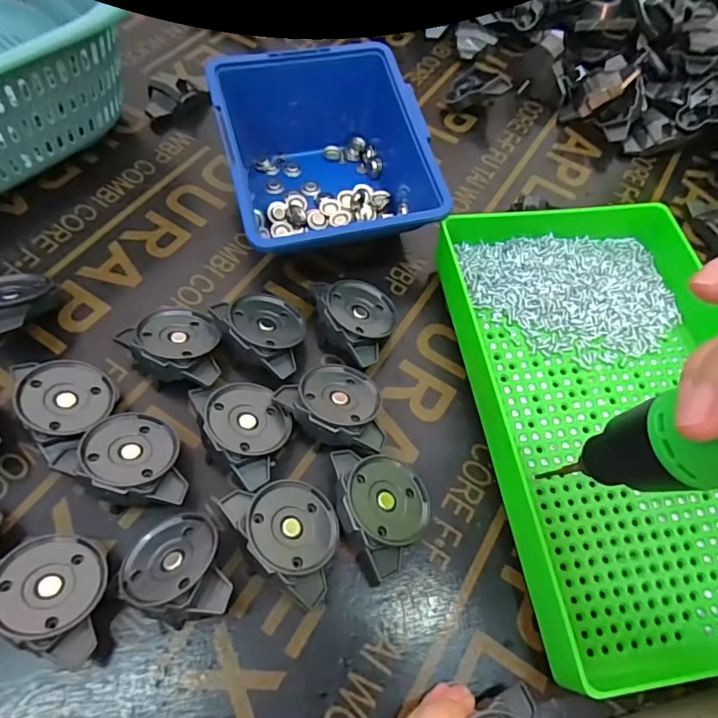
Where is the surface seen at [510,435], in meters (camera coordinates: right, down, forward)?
(0.070, 0.036, 0.237)

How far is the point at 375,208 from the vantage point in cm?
34.9

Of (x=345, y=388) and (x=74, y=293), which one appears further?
(x=74, y=293)

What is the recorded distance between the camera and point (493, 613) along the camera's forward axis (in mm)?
238

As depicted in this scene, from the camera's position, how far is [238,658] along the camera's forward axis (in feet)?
0.723

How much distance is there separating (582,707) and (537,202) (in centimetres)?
29.8

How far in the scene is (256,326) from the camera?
28.0 centimetres

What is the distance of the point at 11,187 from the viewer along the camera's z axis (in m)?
0.325

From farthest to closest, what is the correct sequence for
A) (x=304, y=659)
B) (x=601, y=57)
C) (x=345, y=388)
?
1. (x=601, y=57)
2. (x=345, y=388)
3. (x=304, y=659)

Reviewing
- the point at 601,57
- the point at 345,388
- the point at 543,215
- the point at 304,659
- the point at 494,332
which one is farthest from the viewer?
the point at 601,57

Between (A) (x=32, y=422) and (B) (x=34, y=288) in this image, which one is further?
(B) (x=34, y=288)

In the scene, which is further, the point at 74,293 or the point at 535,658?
the point at 74,293

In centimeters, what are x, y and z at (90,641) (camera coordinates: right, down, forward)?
(-11.0, 11.5, 20.9)

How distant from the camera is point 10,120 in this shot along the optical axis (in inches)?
11.42

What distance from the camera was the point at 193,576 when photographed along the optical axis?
212 millimetres

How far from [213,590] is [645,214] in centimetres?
32.6

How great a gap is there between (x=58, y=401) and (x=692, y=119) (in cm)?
47.8

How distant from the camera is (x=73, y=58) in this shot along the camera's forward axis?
29.5 cm

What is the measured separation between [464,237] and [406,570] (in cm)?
19.9

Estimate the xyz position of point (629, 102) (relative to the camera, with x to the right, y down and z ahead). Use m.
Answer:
(0.209, -0.198, 0.396)

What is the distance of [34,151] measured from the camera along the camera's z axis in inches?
12.54

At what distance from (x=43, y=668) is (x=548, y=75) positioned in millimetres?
499

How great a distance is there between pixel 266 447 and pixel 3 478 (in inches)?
5.11
